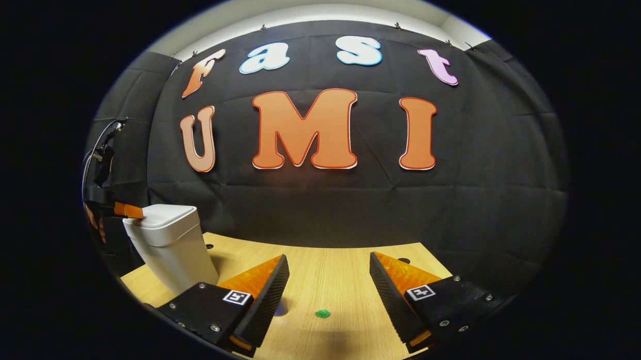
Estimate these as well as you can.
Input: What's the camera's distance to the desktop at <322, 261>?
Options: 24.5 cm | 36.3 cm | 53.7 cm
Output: 53.7 cm
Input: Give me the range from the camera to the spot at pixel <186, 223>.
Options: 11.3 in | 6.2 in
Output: 11.3 in
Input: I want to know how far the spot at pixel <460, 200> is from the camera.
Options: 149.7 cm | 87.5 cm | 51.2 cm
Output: 51.2 cm
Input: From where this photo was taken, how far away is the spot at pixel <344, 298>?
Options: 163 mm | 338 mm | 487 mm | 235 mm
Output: 338 mm
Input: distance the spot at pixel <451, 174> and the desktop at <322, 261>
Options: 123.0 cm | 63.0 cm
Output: 63.0 cm
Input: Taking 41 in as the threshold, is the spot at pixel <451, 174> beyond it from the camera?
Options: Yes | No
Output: No
